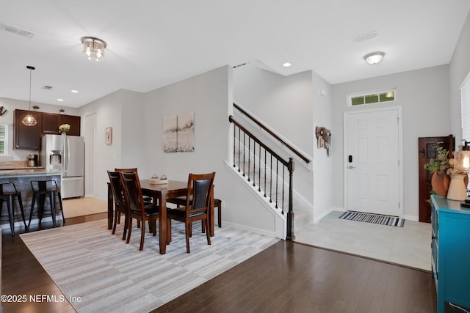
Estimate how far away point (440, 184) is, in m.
2.217
